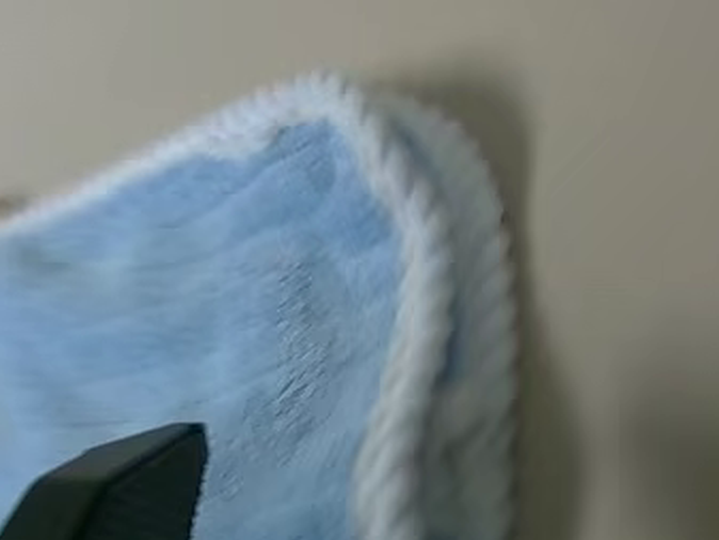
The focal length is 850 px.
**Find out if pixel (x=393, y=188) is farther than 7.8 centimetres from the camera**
Yes

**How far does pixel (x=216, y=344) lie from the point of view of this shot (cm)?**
15.8 centimetres

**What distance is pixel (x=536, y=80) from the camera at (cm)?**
13.9 centimetres

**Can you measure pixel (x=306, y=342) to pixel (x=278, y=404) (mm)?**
11 millimetres

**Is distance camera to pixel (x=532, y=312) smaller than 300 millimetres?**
Yes

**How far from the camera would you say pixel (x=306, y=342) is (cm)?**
14.2 centimetres

